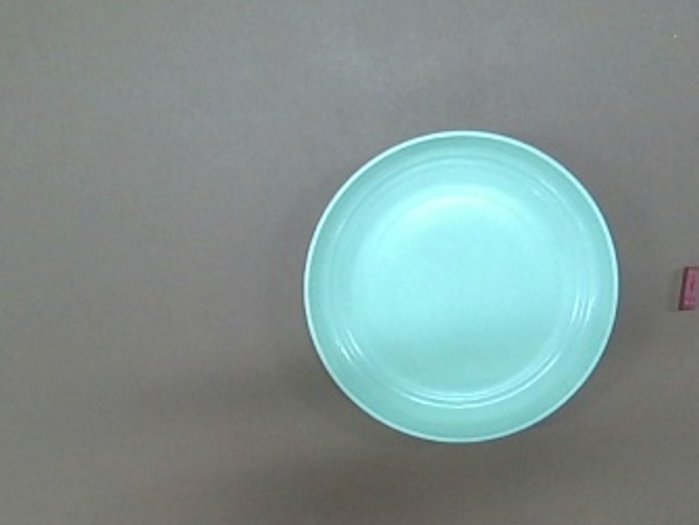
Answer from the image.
Question: What is the depth value of the spot at (73,140)?
[A] 28.1 centimeters [B] 53.7 centimeters [C] 14.7 centimeters
Answer: B

Question: distance camera the spot at (5,511)
[A] 173.2 centimeters [B] 304.1 centimeters [C] 56.1 centimeters [D] 98.6 centimeters
Answer: C

Question: distance the spot at (427,215) and the spot at (73,140)
[A] 38.8 centimeters [B] 14.0 centimeters [C] 23.3 centimeters
Answer: C

Question: Depth estimate for the spot at (421,146), please.
[A] 50.7 centimeters [B] 94.1 centimeters
Answer: A

Question: what is distance of the spot at (427,215) to the camera
[A] 12.7 centimeters [B] 52.3 centimeters [C] 25.8 centimeters [D] 106.2 centimeters
Answer: B

